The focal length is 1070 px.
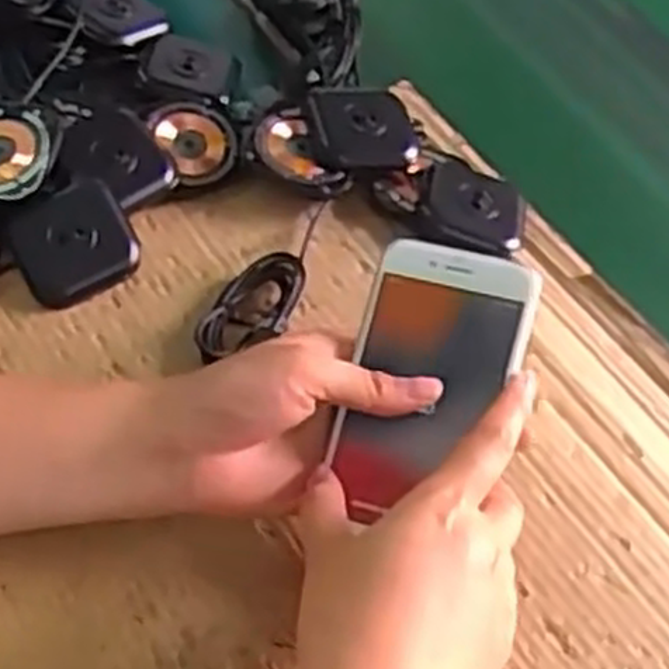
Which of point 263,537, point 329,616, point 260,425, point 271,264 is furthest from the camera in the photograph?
point 271,264

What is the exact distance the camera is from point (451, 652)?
0.36 metres

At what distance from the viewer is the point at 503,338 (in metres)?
0.45

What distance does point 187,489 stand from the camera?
42.7 cm

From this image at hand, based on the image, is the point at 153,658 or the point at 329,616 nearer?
the point at 329,616

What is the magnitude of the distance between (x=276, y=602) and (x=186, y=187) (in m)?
0.23

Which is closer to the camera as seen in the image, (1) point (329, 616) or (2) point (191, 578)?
(1) point (329, 616)

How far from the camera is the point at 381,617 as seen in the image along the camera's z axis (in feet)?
1.17

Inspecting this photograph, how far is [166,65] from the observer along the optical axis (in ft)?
2.04

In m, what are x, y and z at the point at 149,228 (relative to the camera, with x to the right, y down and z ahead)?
(-0.099, -0.056, 0.565)

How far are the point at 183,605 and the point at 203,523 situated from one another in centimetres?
4.0

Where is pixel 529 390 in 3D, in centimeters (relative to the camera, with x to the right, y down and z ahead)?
(7.7, 2.3, 44.1)

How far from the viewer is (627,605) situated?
0.47 m

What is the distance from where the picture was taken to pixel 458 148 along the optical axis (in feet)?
2.11

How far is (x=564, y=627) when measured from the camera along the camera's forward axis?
0.46m

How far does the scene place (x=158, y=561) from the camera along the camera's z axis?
18.00 inches

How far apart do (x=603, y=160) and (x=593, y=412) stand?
0.641 ft

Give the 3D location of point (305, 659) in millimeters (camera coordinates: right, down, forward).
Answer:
(-10, 109, 352)

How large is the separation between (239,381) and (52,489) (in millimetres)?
88

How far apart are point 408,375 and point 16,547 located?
7.27 inches

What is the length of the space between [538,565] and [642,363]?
143mm

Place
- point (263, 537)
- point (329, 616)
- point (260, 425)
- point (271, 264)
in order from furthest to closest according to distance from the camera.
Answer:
point (271, 264) → point (263, 537) → point (260, 425) → point (329, 616)
